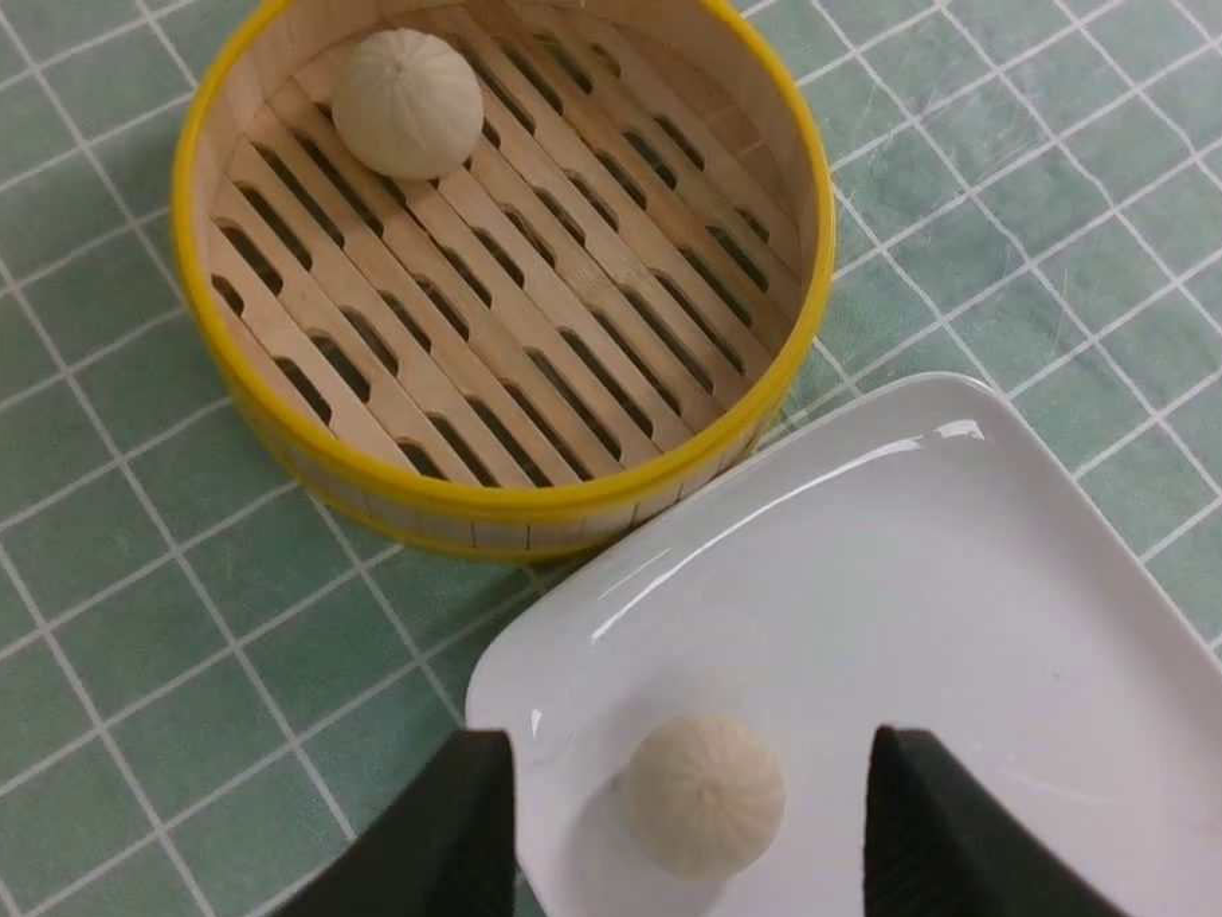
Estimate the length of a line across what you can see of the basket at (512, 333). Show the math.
Physical size ≈ 21.1 cm
Opposite edges: (184, 279), (829, 279)
Size in pixels = 829 − 184 = 645 px
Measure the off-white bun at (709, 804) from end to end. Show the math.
Physical size ≈ 5.0 cm
Opposite edges: (664, 725), (745, 868)
Size in pixels = √((745 − 664)² + (868 − 725)²) = 164 px
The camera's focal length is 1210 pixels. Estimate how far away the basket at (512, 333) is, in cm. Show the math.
Depth = focal length × physical size ÷ size in pixels = 1210 × 21.1 ÷ 645 = 39.6 cm
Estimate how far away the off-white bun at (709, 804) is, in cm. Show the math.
Depth = focal length × physical size ÷ size in pixels = 1210 × 5.0 ÷ 164 = 36.9 cm
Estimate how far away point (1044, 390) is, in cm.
48.0
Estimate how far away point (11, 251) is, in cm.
45.3
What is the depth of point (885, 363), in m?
0.476
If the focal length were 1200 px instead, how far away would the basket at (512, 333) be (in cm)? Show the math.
Depth = focal length × physical size ÷ size in pixels = 1200 × 21.1 ÷ 645 = 39.3 cm
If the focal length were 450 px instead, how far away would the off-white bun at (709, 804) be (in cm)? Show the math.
Depth = focal length × physical size ÷ size in pixels = 450 × 5.0 ÷ 164 = 13.7 cm
